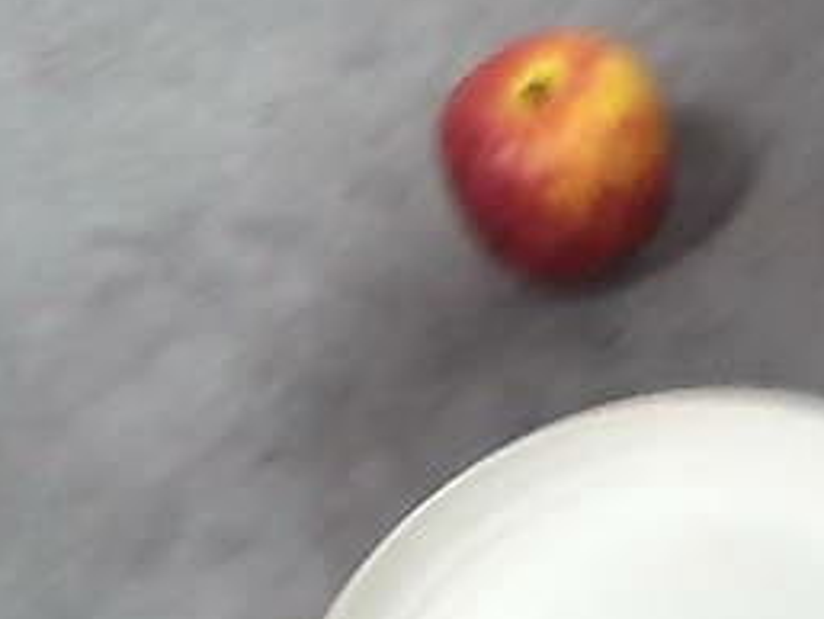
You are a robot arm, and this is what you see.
Is the apple narrow enough for the robot's fingers, which open to 3.5 cm? (yes/no) -> No
Horizontal centring check: should the apple move left or right, with the camera held still? -> Left
